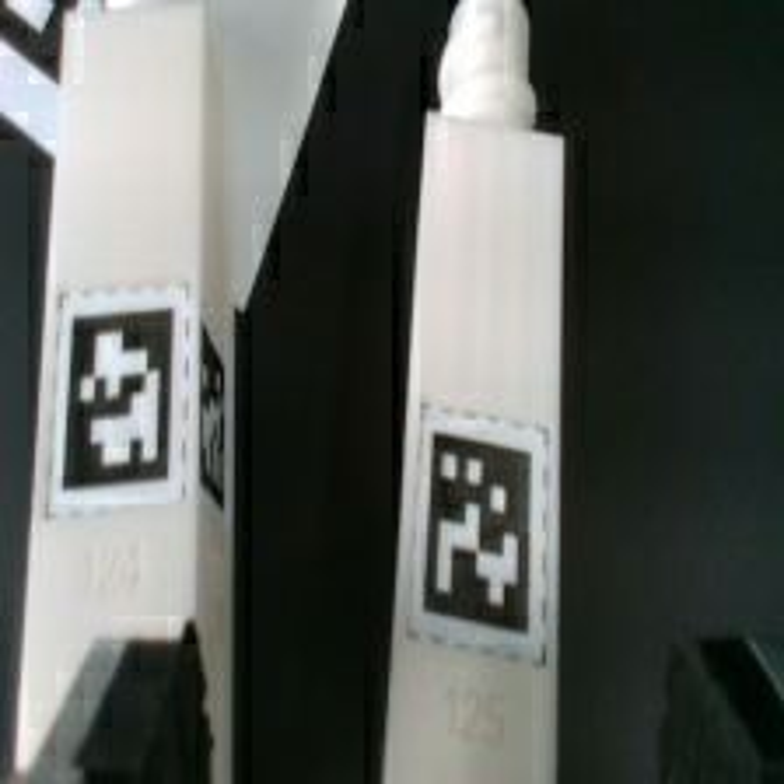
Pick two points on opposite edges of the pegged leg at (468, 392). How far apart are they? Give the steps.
Real size ≈ 3.0 cm
Opposite edges: (411, 391), (558, 394)
Size in pixels = √((558 - 411)² + (394 - 391)²) = 147 px
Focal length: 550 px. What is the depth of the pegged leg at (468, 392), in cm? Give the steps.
Distance from the camera = focal length · real size / size in pixels = 550 · 3.0 / 147 = 11.2 cm
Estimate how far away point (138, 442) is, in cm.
10.7
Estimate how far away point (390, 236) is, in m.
0.15
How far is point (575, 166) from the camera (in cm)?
15.7
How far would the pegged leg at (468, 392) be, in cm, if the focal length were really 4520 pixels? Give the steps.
Distance from the camera = focal length · real size / size in pixels = 4520 · 3.0 / 147 = 92.2 cm
